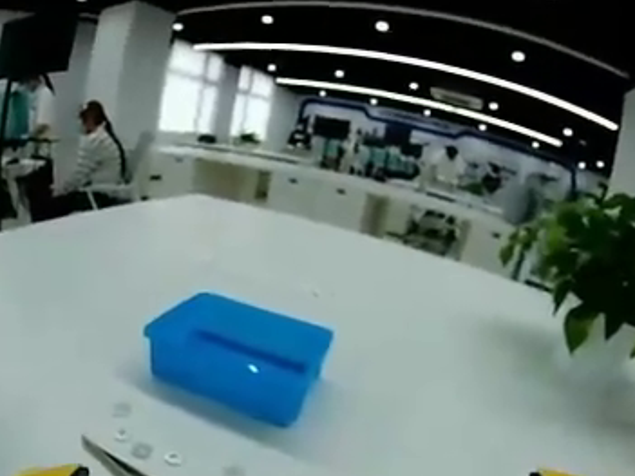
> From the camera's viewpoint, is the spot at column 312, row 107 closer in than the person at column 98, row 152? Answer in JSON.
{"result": false}
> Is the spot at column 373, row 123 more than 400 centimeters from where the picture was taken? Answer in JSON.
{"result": true}
